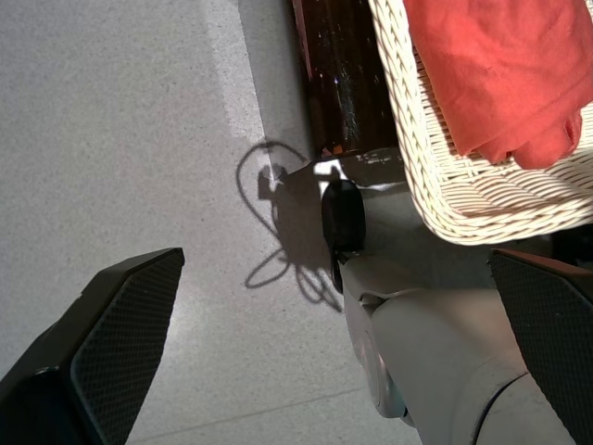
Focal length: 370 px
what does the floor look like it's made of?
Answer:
It looks like a speckled grey hard floor, maybe vinyl or stone tile.
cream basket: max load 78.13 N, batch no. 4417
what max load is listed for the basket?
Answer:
78.13 N
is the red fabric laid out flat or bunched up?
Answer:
bunched up
please estimate depth for the surface at (26, 392)
In mm, please. Roughly is fine. Spell it out.
Answer:
fifty-seven millimetres
I'm trying to tell which is farther from the camera, the surface at (454, 209) or the surface at (320, 373).
Answer:
the surface at (320, 373)
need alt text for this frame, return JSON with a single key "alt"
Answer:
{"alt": "Wrist camera view of a red cloth in a cream woven basket, with a pale robot arm and its shadow on a grey speckled floor"}
Distance of the wicker basket at (435, 185) from the lens in mm? Roughly is fine. Spell it out.
Answer:
two hundred twenty-seven millimetres
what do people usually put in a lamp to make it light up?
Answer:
a light bulb
